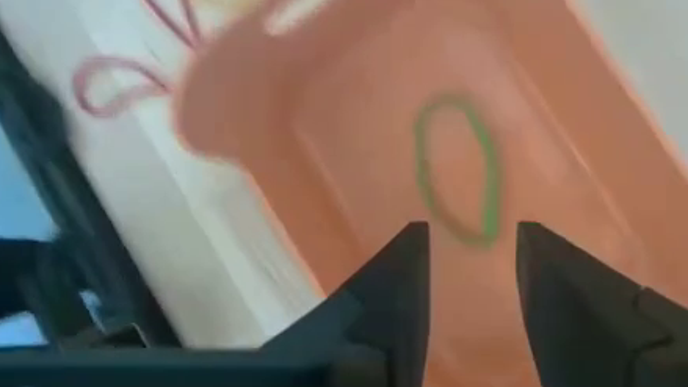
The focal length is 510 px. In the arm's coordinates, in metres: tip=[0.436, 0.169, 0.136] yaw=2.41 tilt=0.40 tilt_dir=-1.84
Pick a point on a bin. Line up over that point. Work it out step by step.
Bin: at (543, 198)
Spot straight below the gripper: (488, 201)
Error right in the image: about 0.026 m
Error up in the image: about 0.001 m
Image right, in the arm's axes = (cos(yaw), sin(yaw)) = (cos(2.41), sin(2.41)) = (-0.744, 0.668)
Image up, in the arm's axes = (-sin(yaw), cos(yaw)) = (-0.668, -0.744)
Move = error right * image right + error up * image up = 0.026 * (-0.744, 0.668) + 0.001 * (-0.668, -0.744) = (-0.020, 0.017) m
Goal = tip + move = (0.436, 0.169) + (-0.020, 0.017) = (0.416, 0.186) m
Distance to move = sqrt((-0.020)^2 + 0.017^2) = 0.026 m
Lined up before the move (within 0.02 m)? 0.026 >= 0.02, so no
